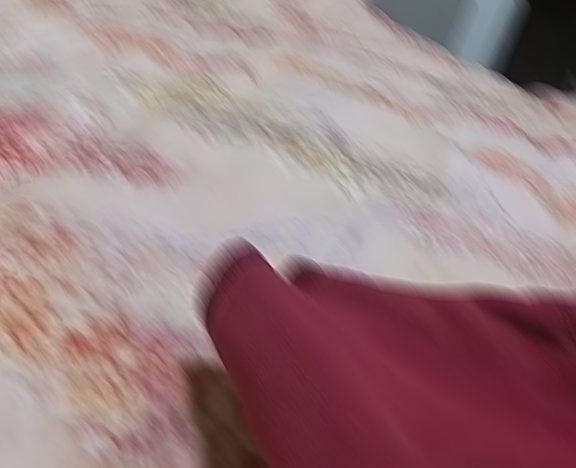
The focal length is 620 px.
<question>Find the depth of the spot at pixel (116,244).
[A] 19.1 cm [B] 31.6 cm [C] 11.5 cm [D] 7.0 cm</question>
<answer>B</answer>
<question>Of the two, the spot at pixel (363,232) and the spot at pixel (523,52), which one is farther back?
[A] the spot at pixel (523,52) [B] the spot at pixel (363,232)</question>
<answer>A</answer>
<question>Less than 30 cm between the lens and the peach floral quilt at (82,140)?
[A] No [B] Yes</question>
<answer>A</answer>
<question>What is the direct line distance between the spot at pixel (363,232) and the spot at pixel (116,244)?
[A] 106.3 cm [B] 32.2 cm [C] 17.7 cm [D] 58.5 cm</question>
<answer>C</answer>
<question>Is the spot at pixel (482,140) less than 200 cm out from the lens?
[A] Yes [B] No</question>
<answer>A</answer>
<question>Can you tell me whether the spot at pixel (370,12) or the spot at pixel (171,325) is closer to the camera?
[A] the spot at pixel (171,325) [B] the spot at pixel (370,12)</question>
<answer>A</answer>
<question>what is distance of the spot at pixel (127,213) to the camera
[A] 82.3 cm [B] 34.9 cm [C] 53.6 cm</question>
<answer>B</answer>
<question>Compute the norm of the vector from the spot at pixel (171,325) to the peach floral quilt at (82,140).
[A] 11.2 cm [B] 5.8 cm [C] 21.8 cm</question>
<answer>C</answer>
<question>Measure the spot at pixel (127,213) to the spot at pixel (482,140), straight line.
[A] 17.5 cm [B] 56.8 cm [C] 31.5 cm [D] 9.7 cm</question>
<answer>B</answer>
